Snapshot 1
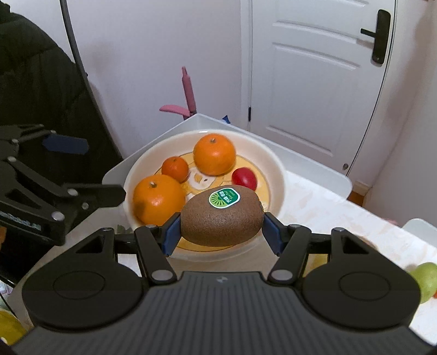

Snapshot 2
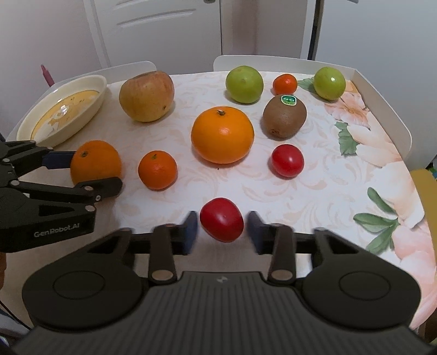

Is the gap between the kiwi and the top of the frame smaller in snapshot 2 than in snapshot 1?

yes

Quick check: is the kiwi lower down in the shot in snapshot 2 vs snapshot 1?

no

